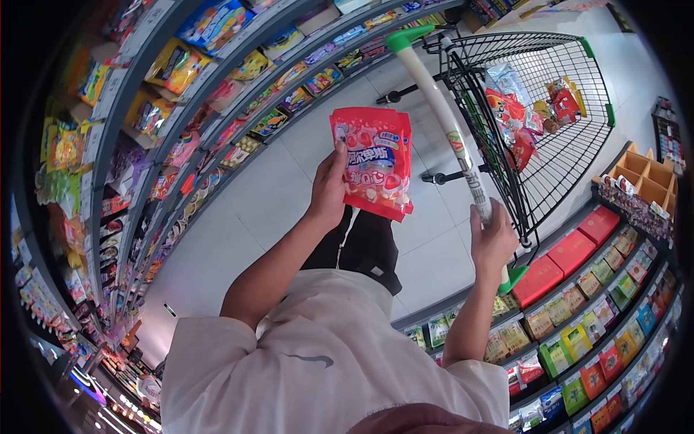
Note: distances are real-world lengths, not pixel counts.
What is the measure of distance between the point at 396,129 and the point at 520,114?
69.6cm

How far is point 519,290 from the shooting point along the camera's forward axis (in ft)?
3.51

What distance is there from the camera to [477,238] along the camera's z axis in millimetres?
330

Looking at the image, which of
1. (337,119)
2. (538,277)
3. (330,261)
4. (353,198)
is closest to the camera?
(337,119)

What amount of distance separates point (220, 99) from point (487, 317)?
2.925 feet

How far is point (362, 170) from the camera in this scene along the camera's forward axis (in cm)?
28.8

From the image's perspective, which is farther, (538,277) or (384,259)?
(538,277)

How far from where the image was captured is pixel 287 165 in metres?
1.21

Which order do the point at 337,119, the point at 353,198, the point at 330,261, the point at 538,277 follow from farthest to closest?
the point at 538,277 > the point at 330,261 > the point at 353,198 > the point at 337,119

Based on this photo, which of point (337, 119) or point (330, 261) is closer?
point (337, 119)

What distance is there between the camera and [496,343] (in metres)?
0.97

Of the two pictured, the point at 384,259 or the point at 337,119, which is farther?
the point at 384,259

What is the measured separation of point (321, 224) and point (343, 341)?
17.1cm

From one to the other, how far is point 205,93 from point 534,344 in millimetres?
1701

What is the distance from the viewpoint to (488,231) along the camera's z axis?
12.55 inches

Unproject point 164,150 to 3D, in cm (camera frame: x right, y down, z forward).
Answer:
(-49.4, -19.5, 40.8)

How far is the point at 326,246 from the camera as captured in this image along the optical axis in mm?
589

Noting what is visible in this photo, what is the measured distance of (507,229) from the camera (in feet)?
0.96

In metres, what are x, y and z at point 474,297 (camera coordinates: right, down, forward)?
(0.225, 0.132, 0.345)

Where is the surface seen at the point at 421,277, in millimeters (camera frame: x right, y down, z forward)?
(476, 353, 1415)

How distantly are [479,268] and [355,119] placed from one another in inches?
12.04

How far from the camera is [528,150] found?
1.849ft

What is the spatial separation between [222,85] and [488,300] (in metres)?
0.82
